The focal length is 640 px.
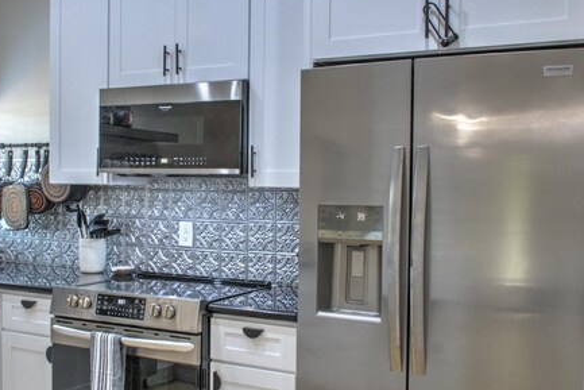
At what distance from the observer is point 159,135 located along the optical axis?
2.91 meters

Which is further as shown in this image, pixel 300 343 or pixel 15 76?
pixel 15 76

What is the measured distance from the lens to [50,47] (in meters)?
3.26

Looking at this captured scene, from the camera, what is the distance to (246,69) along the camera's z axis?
279 cm

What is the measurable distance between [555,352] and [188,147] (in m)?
1.66

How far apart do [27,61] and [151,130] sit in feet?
4.34

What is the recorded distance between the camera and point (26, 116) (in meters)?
3.74

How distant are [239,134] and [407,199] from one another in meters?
0.93

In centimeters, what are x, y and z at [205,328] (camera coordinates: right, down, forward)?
(-34, 53, 252)

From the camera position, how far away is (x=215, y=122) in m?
2.79

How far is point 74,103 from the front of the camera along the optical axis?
3.19m

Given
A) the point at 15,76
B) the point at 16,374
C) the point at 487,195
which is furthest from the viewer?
the point at 15,76

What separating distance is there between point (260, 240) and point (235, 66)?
33.0 inches

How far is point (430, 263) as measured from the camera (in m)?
2.05

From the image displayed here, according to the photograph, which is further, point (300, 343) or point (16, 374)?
point (16, 374)

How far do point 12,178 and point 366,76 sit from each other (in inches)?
98.7

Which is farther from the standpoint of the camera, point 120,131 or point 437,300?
point 120,131

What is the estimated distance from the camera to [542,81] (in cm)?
196

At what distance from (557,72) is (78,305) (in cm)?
204

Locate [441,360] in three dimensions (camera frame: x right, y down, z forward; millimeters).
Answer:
(467, 521, 2050)

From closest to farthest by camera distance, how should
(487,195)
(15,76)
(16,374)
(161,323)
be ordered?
(487,195) → (161,323) → (16,374) → (15,76)

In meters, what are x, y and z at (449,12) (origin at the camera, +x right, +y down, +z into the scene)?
(0.51, -0.60, 2.17)

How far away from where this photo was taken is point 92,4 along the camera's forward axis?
314 cm
